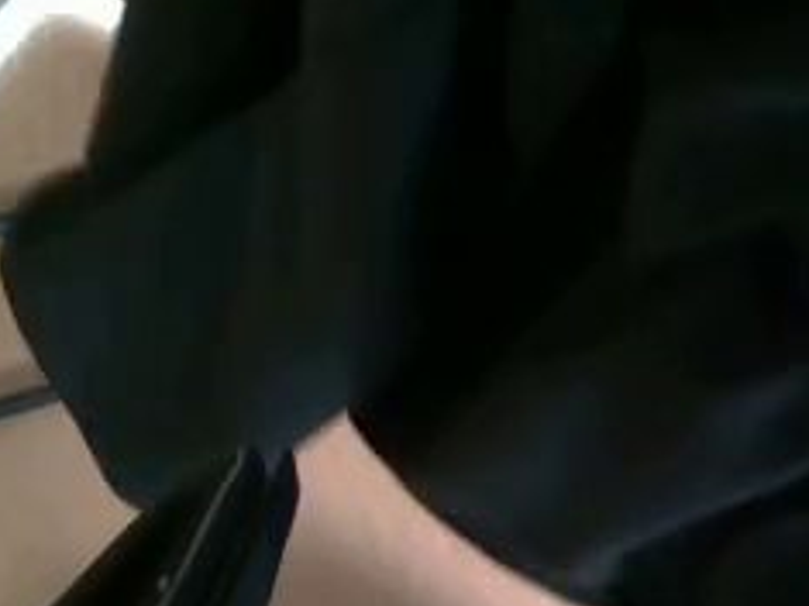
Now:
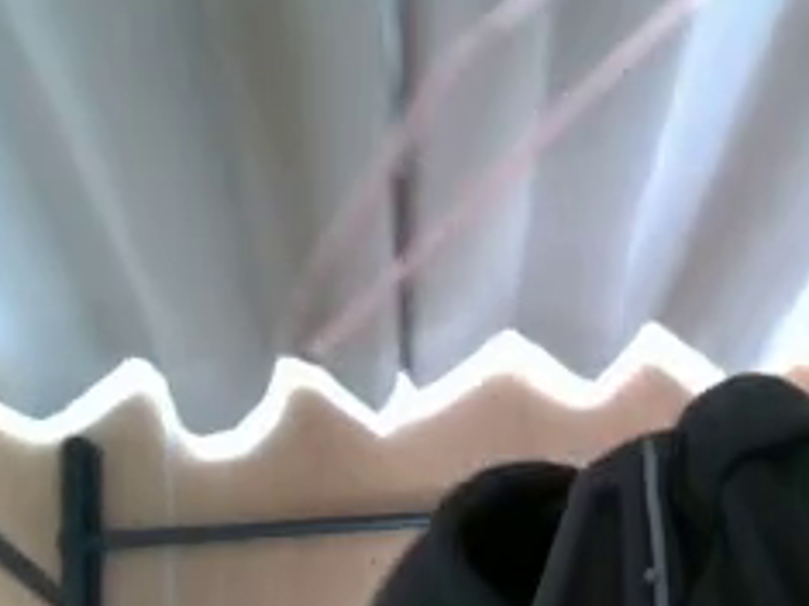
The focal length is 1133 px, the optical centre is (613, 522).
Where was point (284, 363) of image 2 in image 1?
out of view
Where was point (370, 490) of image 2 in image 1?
out of view
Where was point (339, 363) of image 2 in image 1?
out of view
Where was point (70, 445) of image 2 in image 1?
out of view
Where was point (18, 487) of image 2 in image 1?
out of view
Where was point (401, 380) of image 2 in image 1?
out of view
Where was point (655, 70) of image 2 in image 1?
out of view
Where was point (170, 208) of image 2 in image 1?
out of view
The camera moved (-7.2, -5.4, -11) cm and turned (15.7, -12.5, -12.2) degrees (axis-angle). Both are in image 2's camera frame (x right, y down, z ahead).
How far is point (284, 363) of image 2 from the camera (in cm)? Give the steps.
Match in image 1: out of view, so can't triangulate
Depth ≈ 128.4 cm
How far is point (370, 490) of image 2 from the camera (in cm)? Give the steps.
Match in image 1: out of view, so can't triangulate
Depth ≈ 129.2 cm
